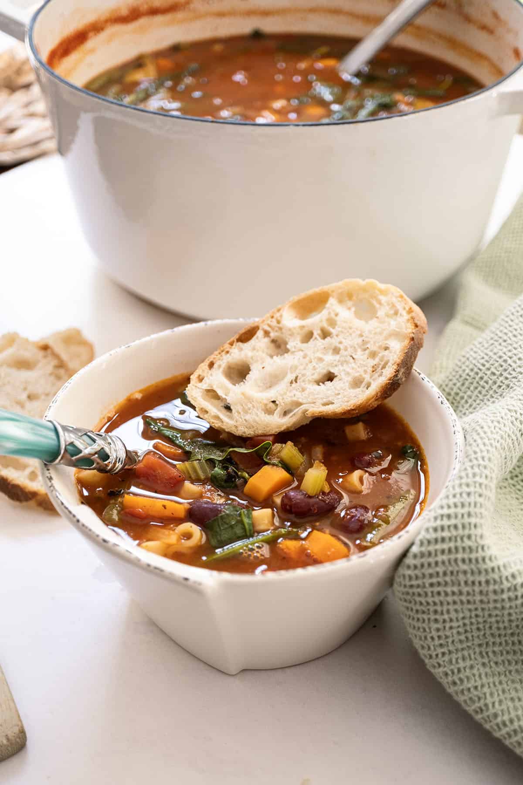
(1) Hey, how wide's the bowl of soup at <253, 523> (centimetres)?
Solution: Approx. 13.6 centimetres.
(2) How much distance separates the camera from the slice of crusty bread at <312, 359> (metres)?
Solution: Approx. 0.507 metres.
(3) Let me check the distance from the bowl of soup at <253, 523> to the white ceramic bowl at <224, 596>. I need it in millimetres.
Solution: Approx. 44 millimetres.
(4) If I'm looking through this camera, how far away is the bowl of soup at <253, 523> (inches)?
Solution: Approx. 17.6 inches.
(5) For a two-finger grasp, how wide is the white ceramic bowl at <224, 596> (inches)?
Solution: Approx. 5.2 inches.
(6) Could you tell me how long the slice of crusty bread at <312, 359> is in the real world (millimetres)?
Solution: Approx. 98 millimetres.
